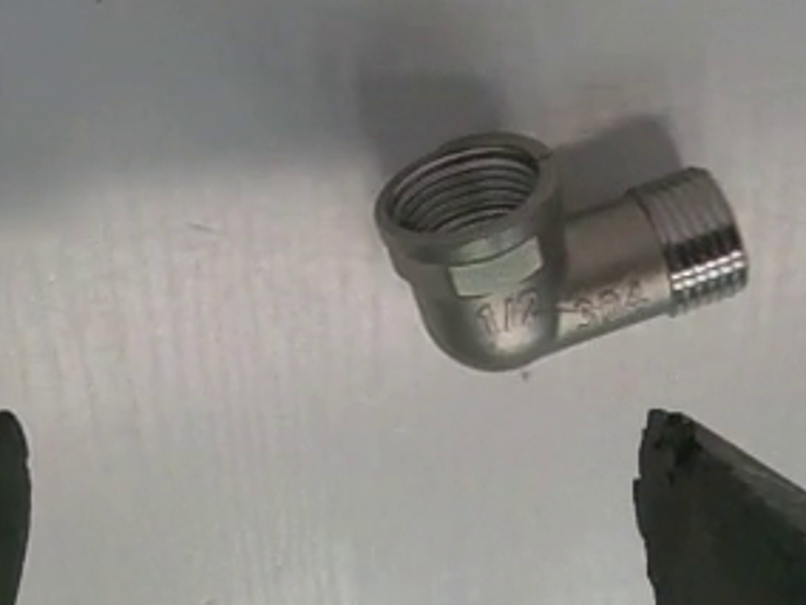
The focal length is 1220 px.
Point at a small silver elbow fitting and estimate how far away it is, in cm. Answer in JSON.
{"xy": [540, 254], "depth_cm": 16.6}
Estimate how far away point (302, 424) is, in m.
0.197
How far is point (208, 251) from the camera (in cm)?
18.1
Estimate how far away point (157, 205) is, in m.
0.178
